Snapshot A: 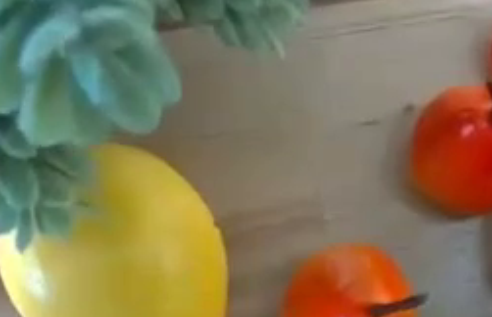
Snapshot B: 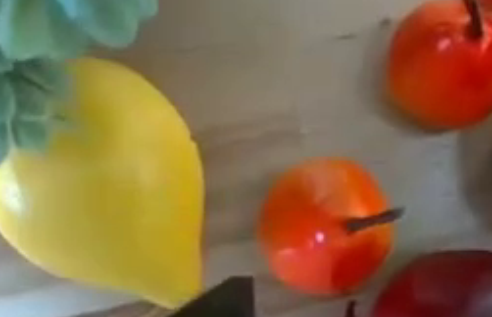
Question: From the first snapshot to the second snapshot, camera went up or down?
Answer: down

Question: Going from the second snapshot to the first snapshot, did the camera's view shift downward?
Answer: no

